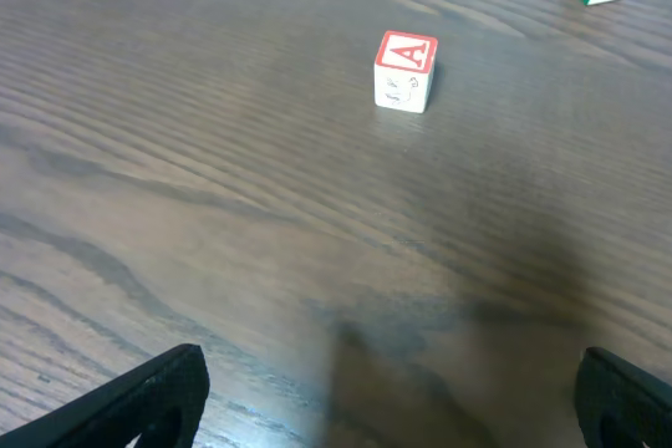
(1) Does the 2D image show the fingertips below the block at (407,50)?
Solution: Yes
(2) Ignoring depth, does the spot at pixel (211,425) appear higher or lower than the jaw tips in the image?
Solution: Lower
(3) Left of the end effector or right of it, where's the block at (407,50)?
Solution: Right
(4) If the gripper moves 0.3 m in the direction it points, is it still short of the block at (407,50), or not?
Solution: No
